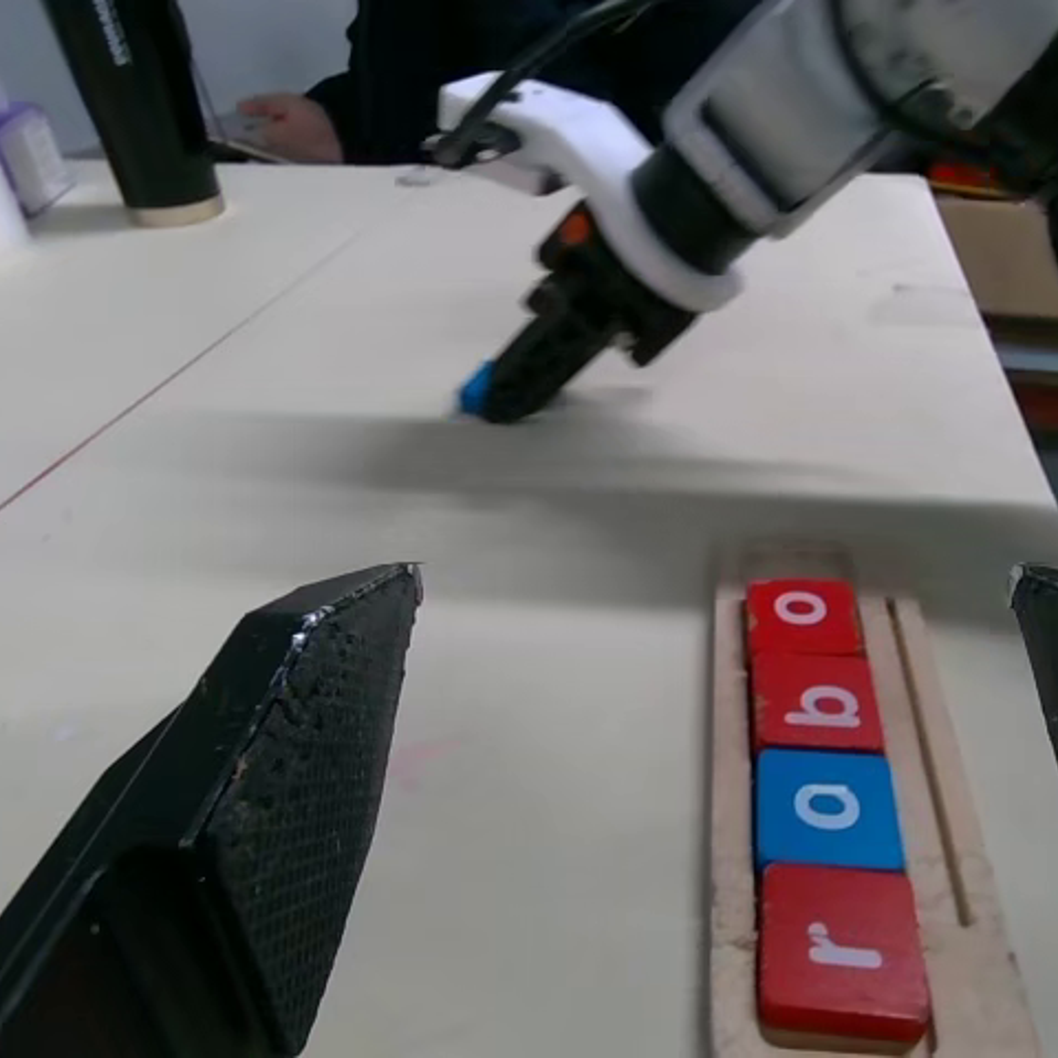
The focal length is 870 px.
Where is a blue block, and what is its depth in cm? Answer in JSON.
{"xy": [825, 805], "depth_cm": 19.7}
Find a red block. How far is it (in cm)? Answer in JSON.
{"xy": [840, 937], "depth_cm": 17.0}
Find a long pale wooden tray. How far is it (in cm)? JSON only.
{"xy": [981, 1019], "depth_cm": 16.3}
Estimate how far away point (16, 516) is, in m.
0.313
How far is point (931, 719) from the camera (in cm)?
22.5
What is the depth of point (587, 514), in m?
0.311
